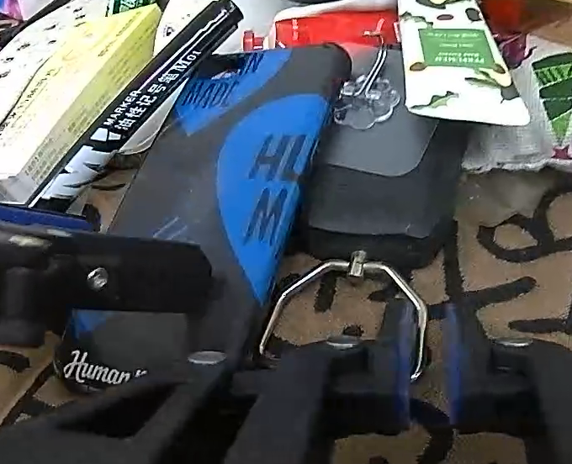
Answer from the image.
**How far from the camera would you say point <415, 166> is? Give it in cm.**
It's roughly 19.0 centimetres from the lens.

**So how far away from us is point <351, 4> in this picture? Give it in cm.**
About 25.4 centimetres.

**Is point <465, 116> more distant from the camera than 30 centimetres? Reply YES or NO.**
NO

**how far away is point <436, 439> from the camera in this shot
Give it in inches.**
I'd say 5.9 inches.

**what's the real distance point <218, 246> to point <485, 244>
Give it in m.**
0.084 metres or so.

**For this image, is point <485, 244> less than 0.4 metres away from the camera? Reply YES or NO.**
YES

